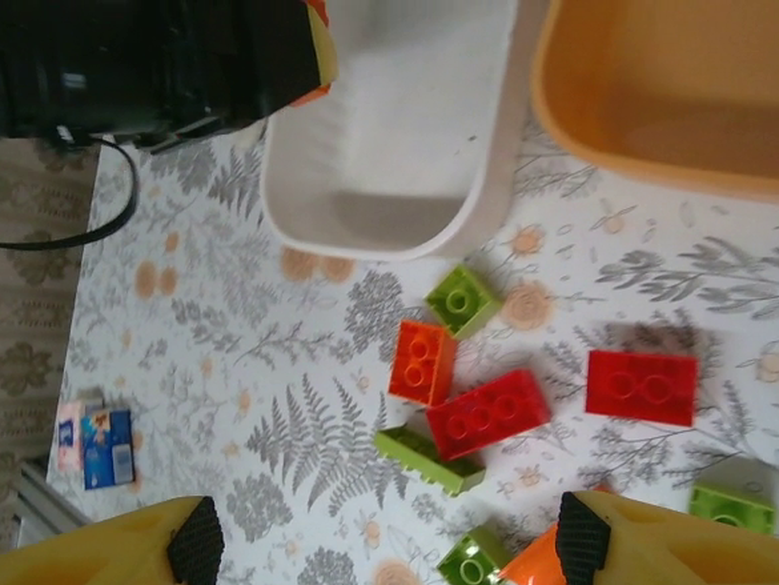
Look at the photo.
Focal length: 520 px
Suppose the picture is rotated 180 degrees. Which side of the gripper would the green lego at (x=464, y=303) then be on, left or right?
left
Listing the green lego at (x=464, y=303) and the red lego at (x=629, y=385) by position from left to right, someone accidentally reversed the order. Which ended up first, the red lego at (x=629, y=385) or the green lego at (x=464, y=303)?
the red lego
Suppose a camera move to centre the red lego at (x=629, y=385) is too large. Which side of centre will the red lego at (x=629, y=385) end up on, right or left?
left
